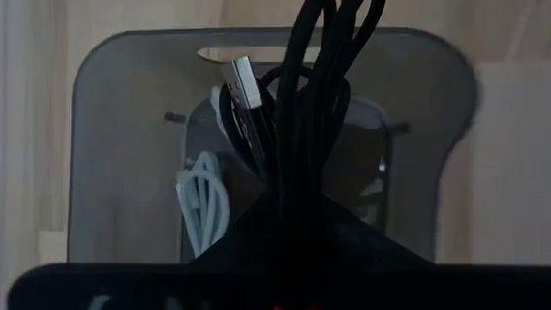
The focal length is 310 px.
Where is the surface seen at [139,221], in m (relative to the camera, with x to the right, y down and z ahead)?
(-0.077, 0.037, 0.175)

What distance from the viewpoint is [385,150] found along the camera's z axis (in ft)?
0.52

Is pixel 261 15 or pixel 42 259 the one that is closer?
pixel 261 15

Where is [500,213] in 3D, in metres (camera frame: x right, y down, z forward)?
(0.109, 0.028, 0.154)

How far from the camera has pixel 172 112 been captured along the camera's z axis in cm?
16.9

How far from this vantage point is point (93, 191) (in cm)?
17.7

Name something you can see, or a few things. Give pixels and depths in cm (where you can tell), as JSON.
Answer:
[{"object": "grey tray", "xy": [110, 149], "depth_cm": 17.4}, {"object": "black USB-C cable", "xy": [316, 120]}, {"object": "white cable", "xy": [201, 202]}]

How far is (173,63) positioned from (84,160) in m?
0.08

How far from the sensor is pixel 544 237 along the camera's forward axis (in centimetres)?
15.2

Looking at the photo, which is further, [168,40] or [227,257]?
[168,40]

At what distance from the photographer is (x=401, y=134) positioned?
0.519ft

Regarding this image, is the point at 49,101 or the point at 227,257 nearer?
the point at 227,257

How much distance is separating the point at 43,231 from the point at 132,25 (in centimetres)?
13.7

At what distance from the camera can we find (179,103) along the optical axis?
168 millimetres

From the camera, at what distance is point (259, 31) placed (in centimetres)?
16.4

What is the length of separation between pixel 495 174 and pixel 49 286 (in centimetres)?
17.8

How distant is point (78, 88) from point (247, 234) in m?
0.16

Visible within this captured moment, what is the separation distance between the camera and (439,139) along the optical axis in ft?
0.51
